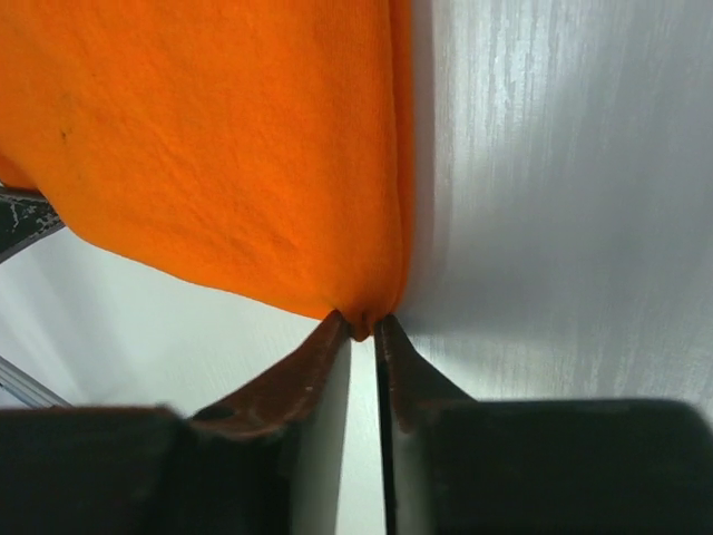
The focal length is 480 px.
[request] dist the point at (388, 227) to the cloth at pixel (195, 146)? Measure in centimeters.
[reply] 6.4 centimeters
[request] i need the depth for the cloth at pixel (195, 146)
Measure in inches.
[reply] 5.6 inches
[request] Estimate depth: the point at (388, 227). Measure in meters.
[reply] 0.120 meters
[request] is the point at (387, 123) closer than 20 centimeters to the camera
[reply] yes
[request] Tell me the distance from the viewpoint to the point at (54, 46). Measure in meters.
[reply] 0.156 meters
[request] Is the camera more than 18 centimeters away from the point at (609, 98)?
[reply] no
